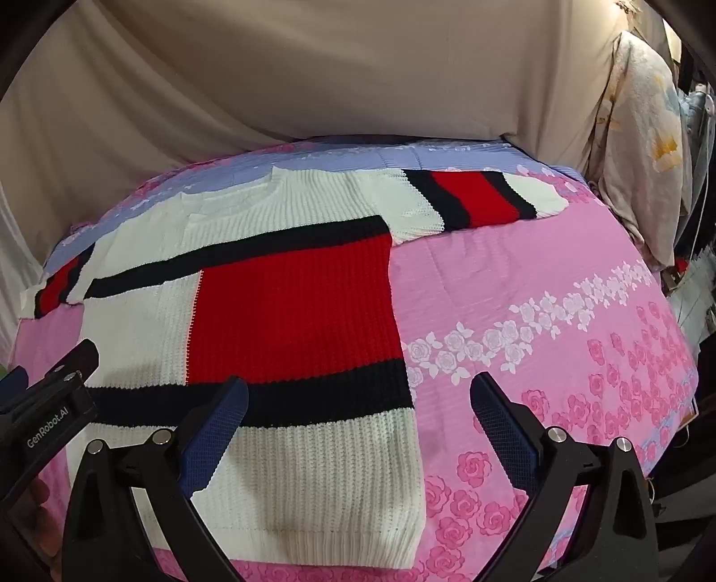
What's the camera depth reading for point (355, 451)?
19.8 centimetres from the camera.

Between point (588, 275) and point (195, 166), which is further from where the shot was taken?
Point (195, 166) is further.

What's the camera depth reading for point (186, 160)?
I'd say 50.4 centimetres.

For my depth test, please say which of point (212, 236) and point (320, 466) is the farther object.
Point (212, 236) is deeper.

